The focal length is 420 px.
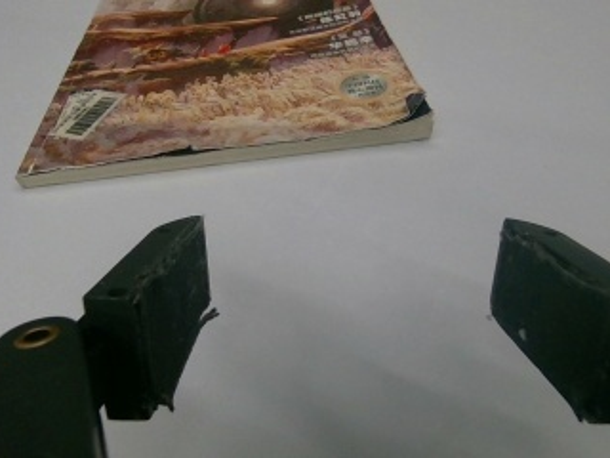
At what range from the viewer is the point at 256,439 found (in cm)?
11.4

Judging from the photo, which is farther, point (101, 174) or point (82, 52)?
point (82, 52)

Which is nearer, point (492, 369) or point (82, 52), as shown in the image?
point (492, 369)

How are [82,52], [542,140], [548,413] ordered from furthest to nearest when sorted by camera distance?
[82,52] > [542,140] > [548,413]

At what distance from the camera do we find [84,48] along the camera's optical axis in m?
0.254

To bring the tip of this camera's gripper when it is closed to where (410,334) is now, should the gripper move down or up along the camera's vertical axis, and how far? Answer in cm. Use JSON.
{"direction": "down", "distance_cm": 2.7}

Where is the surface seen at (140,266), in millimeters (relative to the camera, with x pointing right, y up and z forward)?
(-30, -7, 75)

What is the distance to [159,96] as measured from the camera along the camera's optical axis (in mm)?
215

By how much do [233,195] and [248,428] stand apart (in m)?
0.093

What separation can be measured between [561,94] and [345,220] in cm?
14.8

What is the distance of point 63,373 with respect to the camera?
0.055m

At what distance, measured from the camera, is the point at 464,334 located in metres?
0.131

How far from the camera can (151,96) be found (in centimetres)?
21.5

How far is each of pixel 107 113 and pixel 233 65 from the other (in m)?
0.071

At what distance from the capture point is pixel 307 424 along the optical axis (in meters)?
0.116

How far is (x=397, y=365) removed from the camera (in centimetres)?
12.5

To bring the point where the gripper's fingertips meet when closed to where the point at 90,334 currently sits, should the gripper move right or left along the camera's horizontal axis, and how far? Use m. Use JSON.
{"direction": "left", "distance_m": 0.046}

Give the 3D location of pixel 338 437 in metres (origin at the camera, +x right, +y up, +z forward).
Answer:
(0.009, -0.057, 0.113)

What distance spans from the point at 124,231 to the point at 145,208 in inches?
0.52

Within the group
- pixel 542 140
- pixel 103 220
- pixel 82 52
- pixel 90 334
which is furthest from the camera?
pixel 82 52

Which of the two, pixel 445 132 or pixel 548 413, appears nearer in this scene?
pixel 548 413

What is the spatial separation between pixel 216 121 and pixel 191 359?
0.115m

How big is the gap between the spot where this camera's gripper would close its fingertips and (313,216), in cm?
5.6

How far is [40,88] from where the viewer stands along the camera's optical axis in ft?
0.782

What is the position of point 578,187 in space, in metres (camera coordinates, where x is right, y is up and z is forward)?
(0.116, 0.017, 0.171)

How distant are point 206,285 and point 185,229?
1.6 cm

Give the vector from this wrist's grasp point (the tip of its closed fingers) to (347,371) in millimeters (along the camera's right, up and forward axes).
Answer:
(1, -36, 13)
